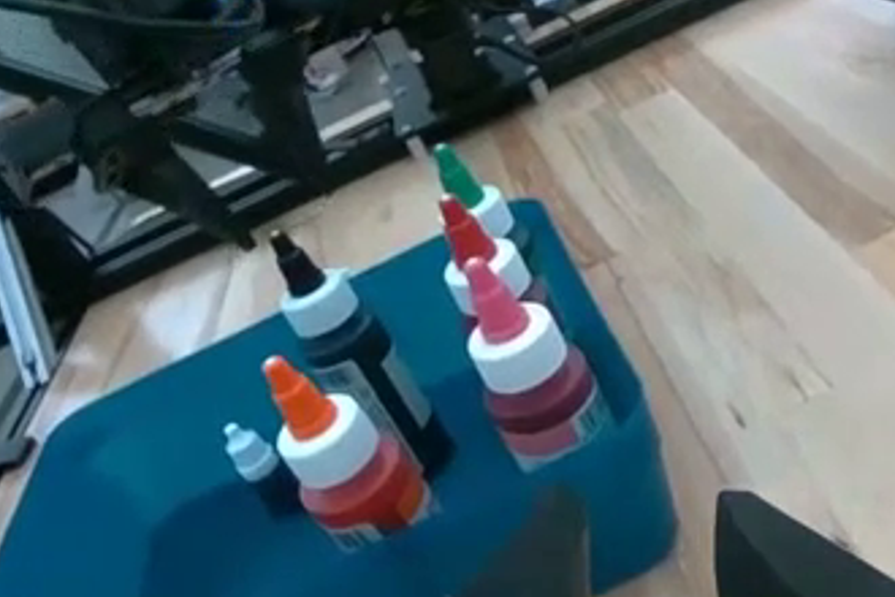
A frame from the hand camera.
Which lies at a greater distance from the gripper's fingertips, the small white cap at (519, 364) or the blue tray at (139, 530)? The blue tray
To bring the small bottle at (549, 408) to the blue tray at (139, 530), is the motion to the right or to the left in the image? Left
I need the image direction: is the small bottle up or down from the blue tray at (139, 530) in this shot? Up
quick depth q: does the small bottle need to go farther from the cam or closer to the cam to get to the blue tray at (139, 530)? Farther
